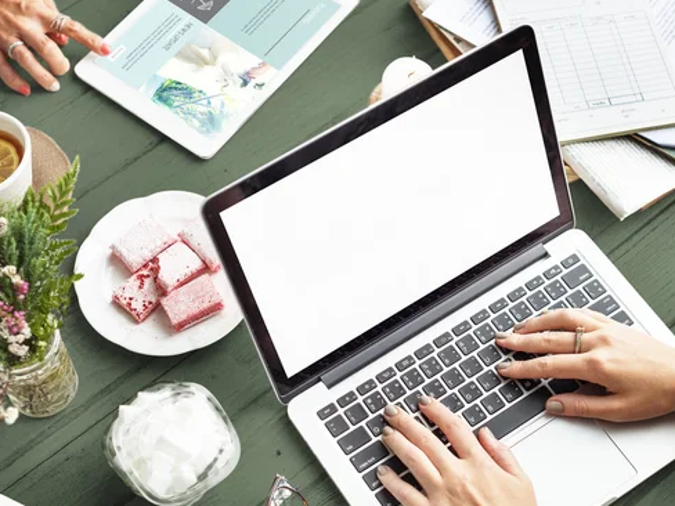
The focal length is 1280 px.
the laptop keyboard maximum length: 0.273 m
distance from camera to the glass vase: 1.081 m
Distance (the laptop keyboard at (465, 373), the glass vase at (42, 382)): 0.368 m
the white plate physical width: 0.143 m
